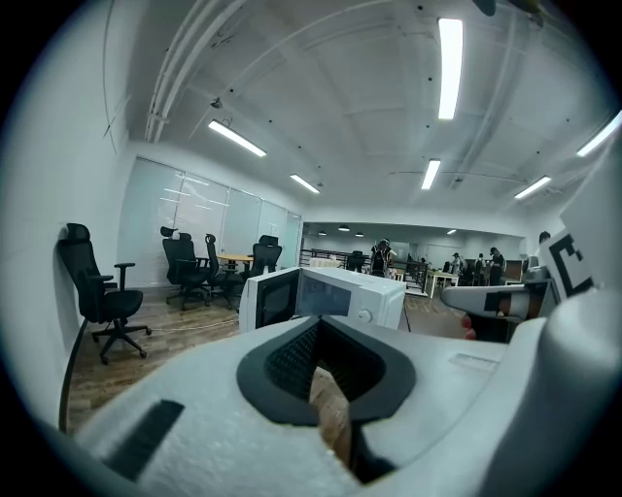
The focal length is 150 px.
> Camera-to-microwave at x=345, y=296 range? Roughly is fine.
around 51 cm
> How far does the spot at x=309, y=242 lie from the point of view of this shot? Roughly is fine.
around 648 cm
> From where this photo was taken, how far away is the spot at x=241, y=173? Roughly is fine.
around 340 cm
